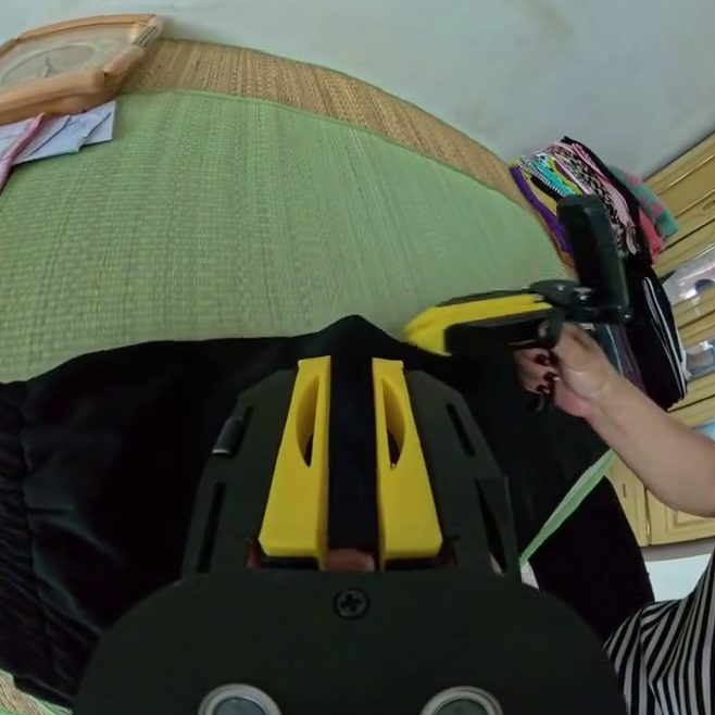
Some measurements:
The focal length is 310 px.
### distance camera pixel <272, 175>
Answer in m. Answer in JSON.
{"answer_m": 0.35}

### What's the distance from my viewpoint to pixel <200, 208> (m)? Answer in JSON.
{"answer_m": 0.28}

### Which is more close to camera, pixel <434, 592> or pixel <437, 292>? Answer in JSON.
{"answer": "pixel <434, 592>"}

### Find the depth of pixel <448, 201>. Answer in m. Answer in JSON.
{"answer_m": 0.54}

